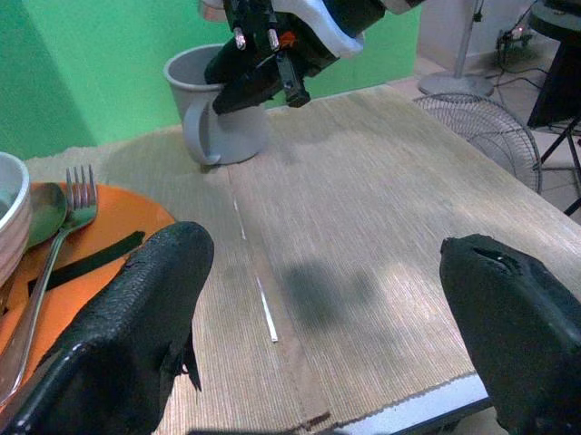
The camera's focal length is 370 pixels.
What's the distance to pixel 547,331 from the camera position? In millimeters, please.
63mm.
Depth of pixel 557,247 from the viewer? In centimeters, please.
25.2cm.
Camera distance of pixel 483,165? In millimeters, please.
323mm.
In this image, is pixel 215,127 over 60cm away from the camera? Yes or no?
No.
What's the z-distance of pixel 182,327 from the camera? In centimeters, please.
8.0cm.
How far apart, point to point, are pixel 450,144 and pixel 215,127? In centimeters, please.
21.9cm.
